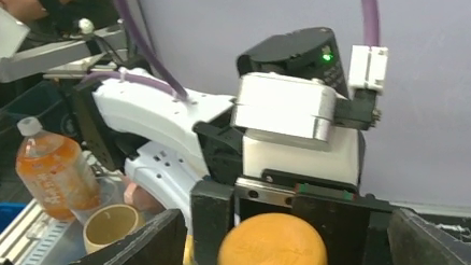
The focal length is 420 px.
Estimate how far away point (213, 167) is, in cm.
35.3
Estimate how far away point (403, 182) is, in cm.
77.9
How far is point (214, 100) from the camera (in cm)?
38.6
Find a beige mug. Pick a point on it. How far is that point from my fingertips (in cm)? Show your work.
Where the fingertips would meet: at (283, 216), depth ≈ 14.9 cm
Beige mug: at (117, 221), depth ≈ 67.2 cm
Forward = object depth - fingertip depth = 67.2 - 14.9 = 52.3 cm
Right of the fingertips ≈ -27.1 cm
Down from the fingertips ≈ 7.6 cm
Total distance = √(forward² + right² + down²) = √(52.3² + (-27.1)² + 7.6²) = 59.4 cm
